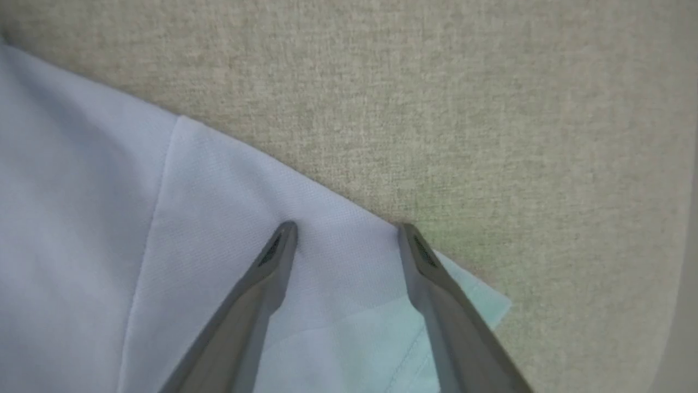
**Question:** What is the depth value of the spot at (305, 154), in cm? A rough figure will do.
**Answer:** 9 centimetres

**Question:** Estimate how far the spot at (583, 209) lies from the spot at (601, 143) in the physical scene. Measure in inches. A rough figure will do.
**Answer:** 1 inch

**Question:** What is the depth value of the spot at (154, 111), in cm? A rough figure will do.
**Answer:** 8 centimetres

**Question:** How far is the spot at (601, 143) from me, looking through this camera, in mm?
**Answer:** 103 millimetres

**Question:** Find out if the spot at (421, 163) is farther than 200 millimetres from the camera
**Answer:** no

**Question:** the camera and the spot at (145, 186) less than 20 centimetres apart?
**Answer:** yes

